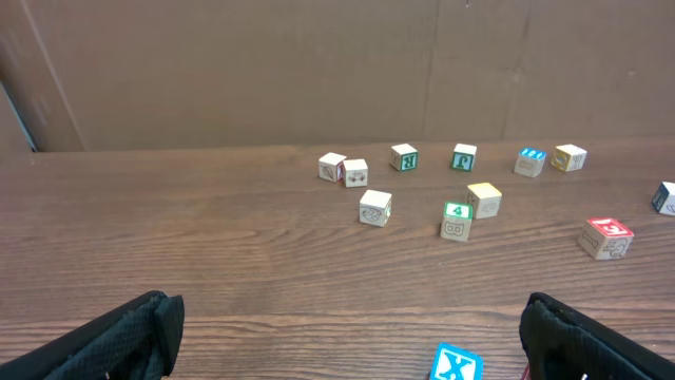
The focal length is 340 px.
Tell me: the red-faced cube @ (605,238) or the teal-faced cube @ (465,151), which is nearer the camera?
The red-faced cube.
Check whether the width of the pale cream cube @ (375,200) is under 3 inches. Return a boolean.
True
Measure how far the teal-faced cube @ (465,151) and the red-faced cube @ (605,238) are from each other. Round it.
9 inches.
